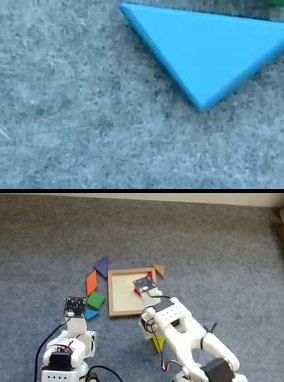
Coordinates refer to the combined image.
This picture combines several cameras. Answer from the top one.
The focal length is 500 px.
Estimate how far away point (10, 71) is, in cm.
12.9
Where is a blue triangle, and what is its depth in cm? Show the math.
Location: (210, 52)
Edge pixels: (201, 109), (213, 13)
Span in pixels = sqrt((213 - 201)^2 + (109 - 13)^2) = 97 px
Real span ≈ 2.4 cm
Distance = focal length * real span / span in pixels = 500 * 2.4 / 97 = 12.4 cm
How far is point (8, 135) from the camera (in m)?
0.128
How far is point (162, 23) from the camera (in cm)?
12.2
